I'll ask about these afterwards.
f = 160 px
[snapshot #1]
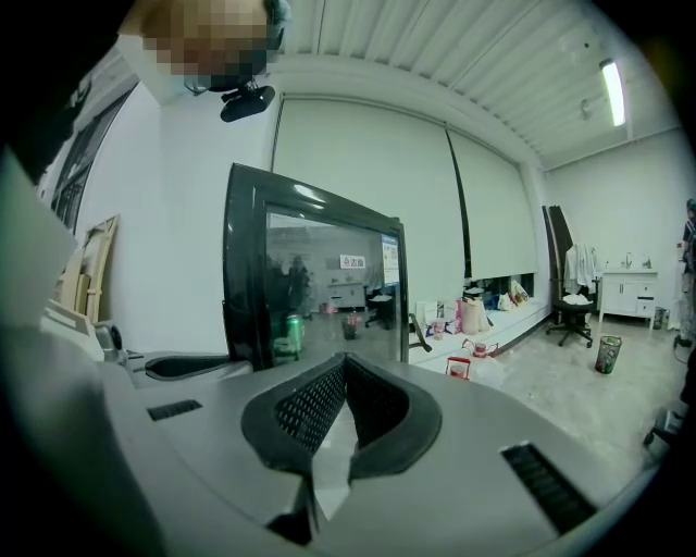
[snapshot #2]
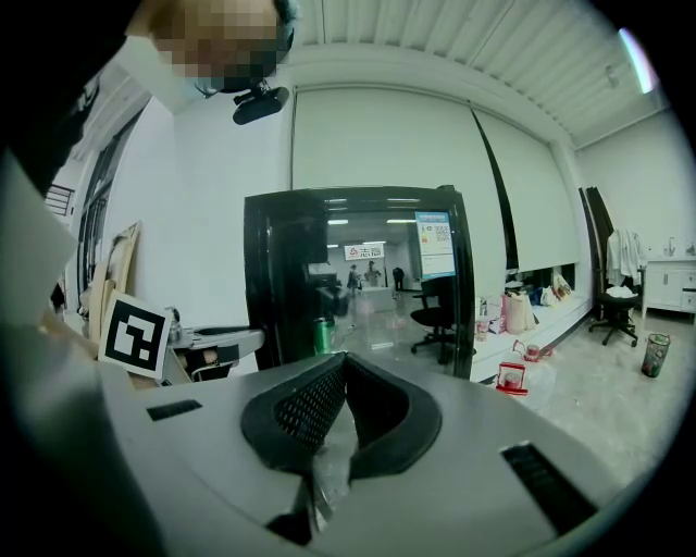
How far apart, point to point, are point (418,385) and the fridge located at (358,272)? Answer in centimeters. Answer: 20.0
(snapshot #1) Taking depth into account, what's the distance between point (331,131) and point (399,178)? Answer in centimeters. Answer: 73.0
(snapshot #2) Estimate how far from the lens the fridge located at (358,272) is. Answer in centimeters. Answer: 25.7
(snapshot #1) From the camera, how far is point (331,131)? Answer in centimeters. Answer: 114.4
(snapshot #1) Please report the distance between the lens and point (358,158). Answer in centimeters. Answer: 119.1
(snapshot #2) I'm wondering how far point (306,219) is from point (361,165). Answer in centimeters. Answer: 104.0
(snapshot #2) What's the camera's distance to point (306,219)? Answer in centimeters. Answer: 24.6
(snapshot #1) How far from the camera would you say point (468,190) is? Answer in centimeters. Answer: 144.6
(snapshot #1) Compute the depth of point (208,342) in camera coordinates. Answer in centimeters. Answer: 82.3
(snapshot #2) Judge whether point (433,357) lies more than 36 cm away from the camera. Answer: no
